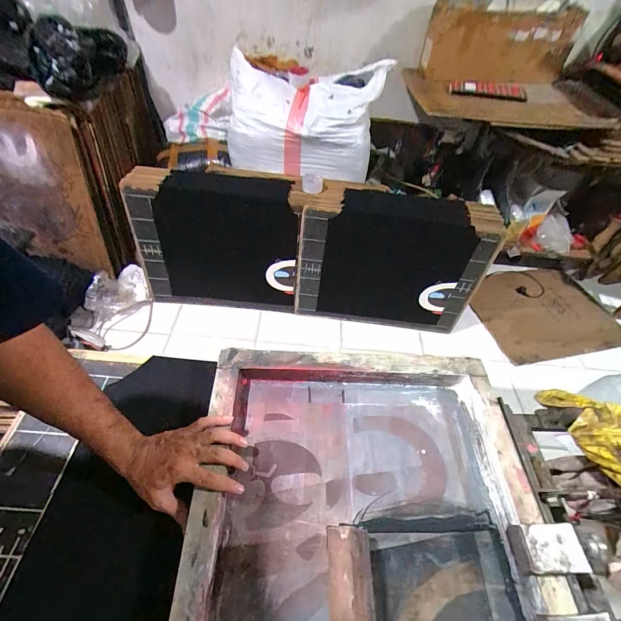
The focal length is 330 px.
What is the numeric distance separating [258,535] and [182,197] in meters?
1.281

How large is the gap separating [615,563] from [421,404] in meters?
0.334

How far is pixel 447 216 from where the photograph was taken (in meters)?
1.290

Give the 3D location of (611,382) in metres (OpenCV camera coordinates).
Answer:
(1.151, 0.276, 1.253)

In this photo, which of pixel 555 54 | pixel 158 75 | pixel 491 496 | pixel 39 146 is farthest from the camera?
pixel 158 75

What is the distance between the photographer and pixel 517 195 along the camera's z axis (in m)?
1.860

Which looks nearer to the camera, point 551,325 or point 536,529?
point 536,529

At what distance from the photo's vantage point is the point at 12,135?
4.095 ft

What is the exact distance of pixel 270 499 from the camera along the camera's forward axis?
474 mm

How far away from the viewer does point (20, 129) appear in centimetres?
123.7

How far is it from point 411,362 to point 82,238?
1.550 m

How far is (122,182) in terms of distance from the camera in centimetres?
128.4

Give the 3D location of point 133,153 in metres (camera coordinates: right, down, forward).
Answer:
(-0.878, -0.779, 1.628)

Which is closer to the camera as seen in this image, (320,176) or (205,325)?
(320,176)

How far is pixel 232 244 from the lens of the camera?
1460mm

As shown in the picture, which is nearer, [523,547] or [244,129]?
[523,547]

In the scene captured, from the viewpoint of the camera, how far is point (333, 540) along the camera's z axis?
365 mm

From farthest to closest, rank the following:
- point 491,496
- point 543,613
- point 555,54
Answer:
point 555,54 → point 491,496 → point 543,613

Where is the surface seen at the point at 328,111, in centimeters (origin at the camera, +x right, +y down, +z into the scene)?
(6.9, -76.8, 126.7)

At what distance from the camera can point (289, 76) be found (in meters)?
1.293

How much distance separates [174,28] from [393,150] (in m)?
1.374

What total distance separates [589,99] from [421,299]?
113.6cm

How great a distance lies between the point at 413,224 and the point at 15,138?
1.570 metres
